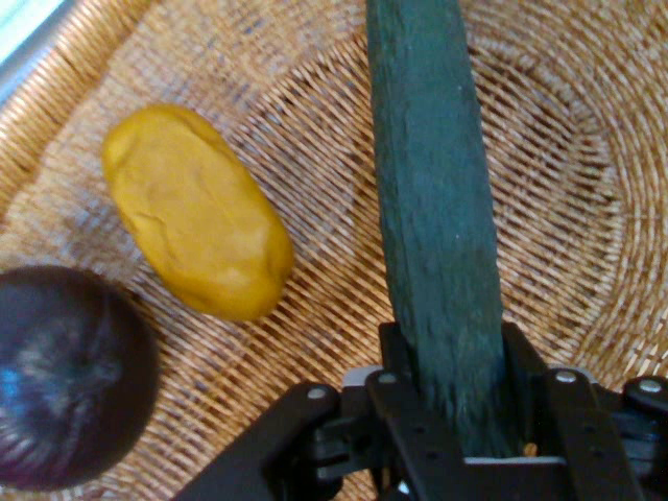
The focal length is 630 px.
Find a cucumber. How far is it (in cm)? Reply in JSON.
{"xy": [432, 198], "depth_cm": 16.1}
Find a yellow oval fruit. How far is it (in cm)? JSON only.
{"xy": [196, 225], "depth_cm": 22.7}
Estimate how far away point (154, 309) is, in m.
0.281
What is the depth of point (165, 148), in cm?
23.1
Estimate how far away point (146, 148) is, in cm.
23.2
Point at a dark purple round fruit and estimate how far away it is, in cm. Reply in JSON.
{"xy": [68, 375], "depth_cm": 21.4}
